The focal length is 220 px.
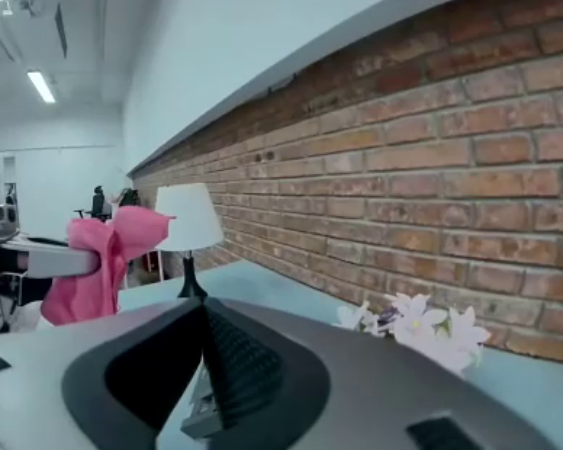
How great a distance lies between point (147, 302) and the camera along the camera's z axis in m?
0.586

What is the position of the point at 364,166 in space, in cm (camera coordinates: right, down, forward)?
(20.8, -13.6, 53.8)

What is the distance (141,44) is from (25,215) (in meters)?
4.028

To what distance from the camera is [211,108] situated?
0.741m

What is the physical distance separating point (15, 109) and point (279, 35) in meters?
5.377

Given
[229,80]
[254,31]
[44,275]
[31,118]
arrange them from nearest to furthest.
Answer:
1. [44,275]
2. [254,31]
3. [229,80]
4. [31,118]

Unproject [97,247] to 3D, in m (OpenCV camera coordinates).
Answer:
(-0.181, 0.031, 0.171)

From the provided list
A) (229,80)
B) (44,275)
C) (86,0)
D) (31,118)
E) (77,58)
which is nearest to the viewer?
(44,275)

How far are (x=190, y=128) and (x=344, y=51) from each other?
0.830m

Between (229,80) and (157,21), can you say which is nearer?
(229,80)

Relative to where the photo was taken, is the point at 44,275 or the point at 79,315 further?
the point at 79,315

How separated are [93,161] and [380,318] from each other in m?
4.853

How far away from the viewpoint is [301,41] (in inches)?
16.04

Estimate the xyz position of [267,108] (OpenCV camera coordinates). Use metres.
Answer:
(-0.030, -0.411, 0.715)

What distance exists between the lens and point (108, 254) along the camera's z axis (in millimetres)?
172

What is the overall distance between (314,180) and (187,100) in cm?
74.4

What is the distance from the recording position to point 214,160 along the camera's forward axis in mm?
1058

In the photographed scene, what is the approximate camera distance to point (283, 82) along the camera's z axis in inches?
24.93

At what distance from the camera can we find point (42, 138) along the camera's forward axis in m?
2.289

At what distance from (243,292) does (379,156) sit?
0.547 m

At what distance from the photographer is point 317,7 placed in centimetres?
35.1

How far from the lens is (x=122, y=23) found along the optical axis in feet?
4.350

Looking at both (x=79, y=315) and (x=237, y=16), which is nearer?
(x=79, y=315)
